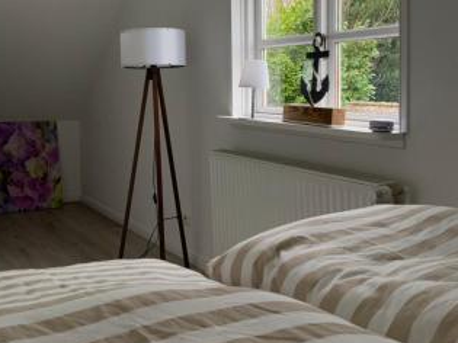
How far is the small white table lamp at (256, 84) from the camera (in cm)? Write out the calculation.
Endpoints: (253, 58), (253, 119)
Real size ≈ 31.3 cm
Size in the image = 119 − 58 = 61 px
Focal length ≈ 590 px
Depth = focal length × real size ÷ size in the image = 590 × 31.3 ÷ 61 = 302.7 cm
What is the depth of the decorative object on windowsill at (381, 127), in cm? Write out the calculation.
Endpoints: (369, 126), (394, 127)
Real size ≈ 10.4 cm
Size in the image = √((394 − 369)² + (127 − 126)²) = 25 px
Depth = focal length × real size ÷ size in the image = 590 × 10.4 ÷ 25 = 245.4 cm
